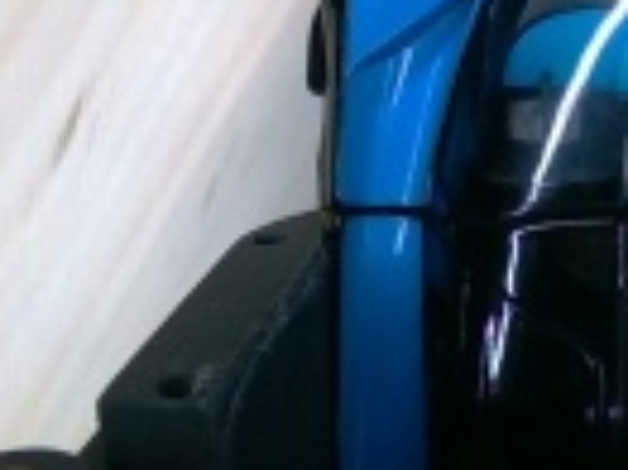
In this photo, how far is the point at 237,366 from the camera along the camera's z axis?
0.068 meters

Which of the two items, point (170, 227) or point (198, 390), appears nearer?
point (198, 390)

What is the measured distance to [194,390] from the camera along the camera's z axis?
6.6 centimetres

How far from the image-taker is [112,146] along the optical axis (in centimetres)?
18.2

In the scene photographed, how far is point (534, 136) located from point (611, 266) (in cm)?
1.1

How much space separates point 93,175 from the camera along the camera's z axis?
183mm

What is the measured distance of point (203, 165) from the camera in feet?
0.577

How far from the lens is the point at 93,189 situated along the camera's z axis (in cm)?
18.2

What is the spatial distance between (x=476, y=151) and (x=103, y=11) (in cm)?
11.9

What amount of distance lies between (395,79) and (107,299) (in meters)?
0.110

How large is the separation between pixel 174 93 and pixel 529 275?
4.45 inches

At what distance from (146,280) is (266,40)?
43 mm

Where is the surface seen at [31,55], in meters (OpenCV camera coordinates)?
(-0.044, -0.030, 0.188)

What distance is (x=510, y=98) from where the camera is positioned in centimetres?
7.7

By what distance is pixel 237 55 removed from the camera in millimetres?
175

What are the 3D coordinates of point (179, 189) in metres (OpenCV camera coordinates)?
(-0.020, -0.007, 0.177)

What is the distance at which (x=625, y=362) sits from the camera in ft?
0.229

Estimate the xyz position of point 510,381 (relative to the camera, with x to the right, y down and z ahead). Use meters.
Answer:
(0.014, 0.011, 0.075)

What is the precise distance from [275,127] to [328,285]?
0.092 meters
